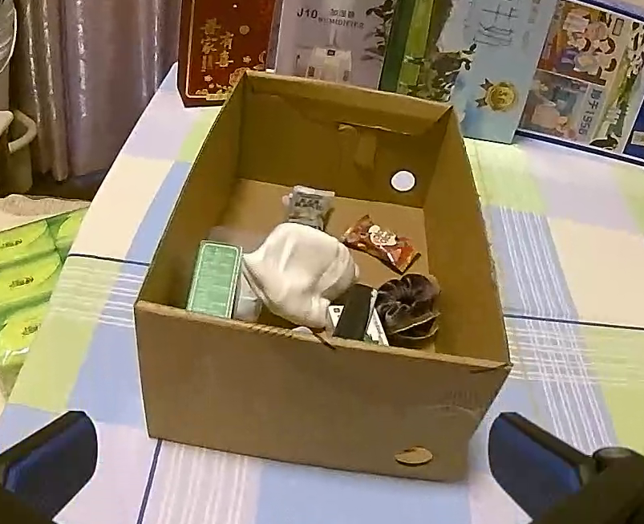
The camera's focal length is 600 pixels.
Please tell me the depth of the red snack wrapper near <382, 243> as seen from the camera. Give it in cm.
around 57.5 cm
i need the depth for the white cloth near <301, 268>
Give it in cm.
around 47.6 cm
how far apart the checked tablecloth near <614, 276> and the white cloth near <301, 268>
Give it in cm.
around 37.3 cm
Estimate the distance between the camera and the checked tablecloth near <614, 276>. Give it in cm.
around 61.6 cm
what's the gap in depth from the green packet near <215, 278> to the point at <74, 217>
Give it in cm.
around 42.1 cm
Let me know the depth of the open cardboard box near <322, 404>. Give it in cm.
around 34.7 cm
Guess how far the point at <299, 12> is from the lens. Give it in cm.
around 67.6 cm
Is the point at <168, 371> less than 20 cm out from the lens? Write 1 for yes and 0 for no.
0
